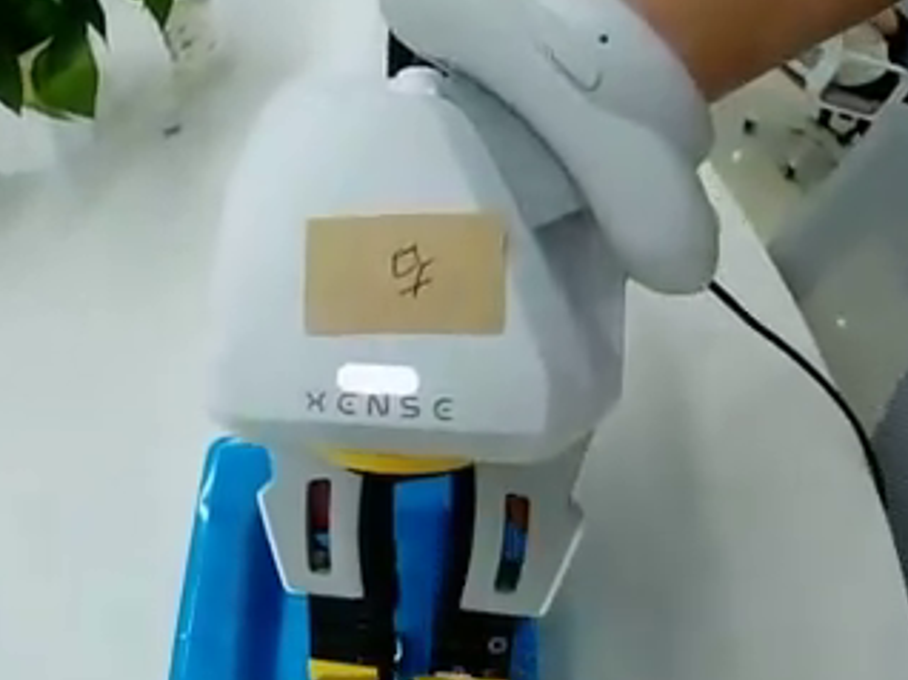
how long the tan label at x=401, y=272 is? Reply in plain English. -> It's 2.5 cm long.
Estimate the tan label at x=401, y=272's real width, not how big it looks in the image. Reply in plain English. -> It's about 1.5 cm across.
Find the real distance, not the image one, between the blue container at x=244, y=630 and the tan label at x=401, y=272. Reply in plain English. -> About 20.0 cm.
